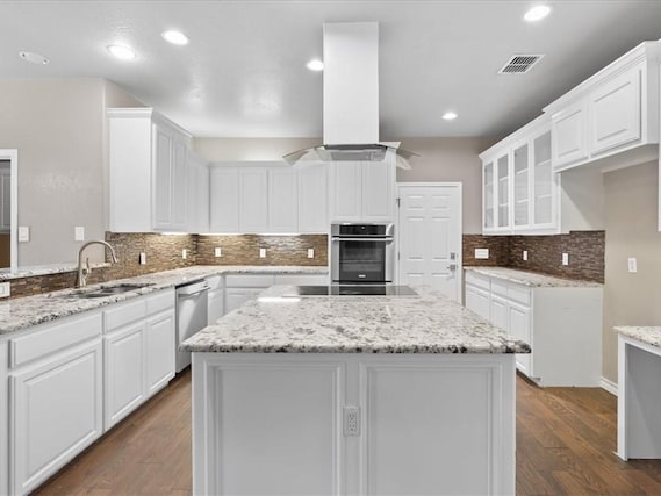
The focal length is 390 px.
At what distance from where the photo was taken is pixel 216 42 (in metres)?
2.79

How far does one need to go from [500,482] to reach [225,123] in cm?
449

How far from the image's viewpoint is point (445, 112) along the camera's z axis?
13.9 feet

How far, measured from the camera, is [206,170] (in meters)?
4.94

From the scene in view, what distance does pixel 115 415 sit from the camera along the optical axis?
8.53ft

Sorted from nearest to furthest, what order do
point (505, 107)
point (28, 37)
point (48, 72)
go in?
point (28, 37) < point (48, 72) < point (505, 107)

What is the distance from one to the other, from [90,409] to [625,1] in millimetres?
3946

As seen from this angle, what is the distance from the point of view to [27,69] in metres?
3.26

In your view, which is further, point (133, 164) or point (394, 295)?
point (133, 164)

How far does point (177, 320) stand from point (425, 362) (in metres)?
2.71

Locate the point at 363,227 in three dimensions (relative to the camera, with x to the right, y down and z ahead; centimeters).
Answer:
(39, -25, 469)

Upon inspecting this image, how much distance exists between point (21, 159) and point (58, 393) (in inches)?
93.1

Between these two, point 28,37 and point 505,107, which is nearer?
point 28,37

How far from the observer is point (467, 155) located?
17.3 ft

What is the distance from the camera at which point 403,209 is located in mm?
5225

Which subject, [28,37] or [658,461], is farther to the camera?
[28,37]

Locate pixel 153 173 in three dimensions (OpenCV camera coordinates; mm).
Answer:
(-1570, -662, 3523)

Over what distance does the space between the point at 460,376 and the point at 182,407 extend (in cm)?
236

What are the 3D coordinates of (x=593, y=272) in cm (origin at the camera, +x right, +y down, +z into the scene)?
(238, 22, 350)

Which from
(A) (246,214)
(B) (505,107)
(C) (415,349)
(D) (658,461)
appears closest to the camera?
(C) (415,349)

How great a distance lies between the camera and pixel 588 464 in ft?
7.25

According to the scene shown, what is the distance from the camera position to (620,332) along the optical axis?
88.6 inches

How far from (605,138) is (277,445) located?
9.16 feet
